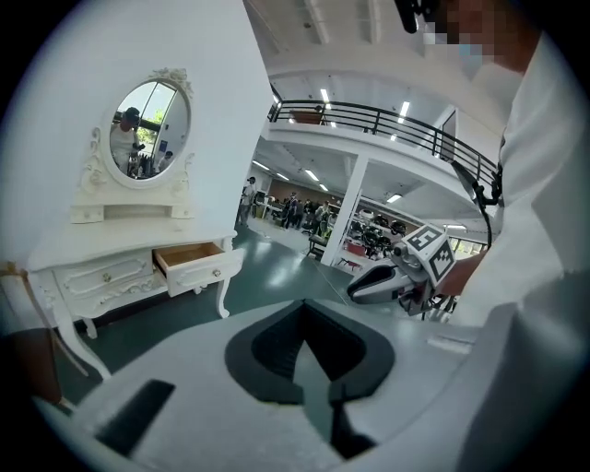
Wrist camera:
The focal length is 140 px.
The z-distance from the camera to the point at <404, 249> is 21 cm.
The estimated distance from the point at <228, 209> to the point at <228, 172> is 33 cm.
The depth of the point at <290, 330> is 9 cm.
The point at <336, 233> sits 220 cm from the camera.
The distance of the point at <290, 330> from the point at <336, 233> is about 220 cm.
The camera is separated from the point at <228, 172> by 101 cm.
The distance between the lens and the point at <228, 209> is 116 cm.
